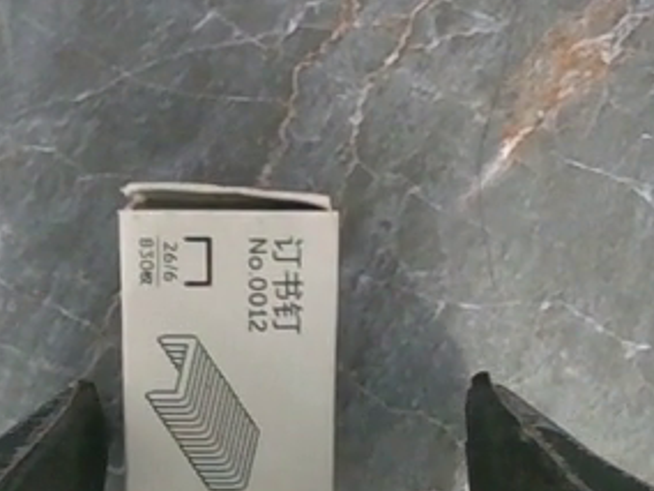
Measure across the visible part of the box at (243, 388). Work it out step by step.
True span: about 3.0 cm
Opposite edges: (123, 388), (332, 388)
Span in the image = 332 - 123 = 209 px
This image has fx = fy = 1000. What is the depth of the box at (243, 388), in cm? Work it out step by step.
Distance = focal length * true span / span in the image = 1000 * 3.0 / 209 = 14.4 cm
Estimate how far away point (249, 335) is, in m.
0.140
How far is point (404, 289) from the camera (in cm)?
15.7
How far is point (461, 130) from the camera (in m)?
0.156
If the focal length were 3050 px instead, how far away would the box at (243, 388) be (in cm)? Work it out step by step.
Distance = focal length * true span / span in the image = 3050 * 3.0 / 209 = 43.8 cm
